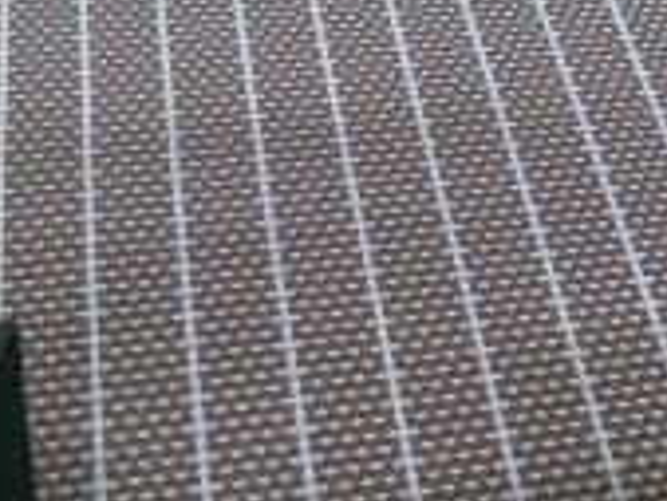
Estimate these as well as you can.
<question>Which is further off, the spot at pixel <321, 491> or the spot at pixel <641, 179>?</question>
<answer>The spot at pixel <641, 179></answer>
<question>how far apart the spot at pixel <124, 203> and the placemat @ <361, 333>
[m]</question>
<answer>0.040 meters</answer>
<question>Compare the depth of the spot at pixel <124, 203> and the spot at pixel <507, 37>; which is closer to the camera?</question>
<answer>The spot at pixel <124, 203></answer>
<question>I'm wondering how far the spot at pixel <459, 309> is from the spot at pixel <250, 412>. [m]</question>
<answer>0.033 meters</answer>
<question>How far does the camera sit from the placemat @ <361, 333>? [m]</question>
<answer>0.117 meters</answer>
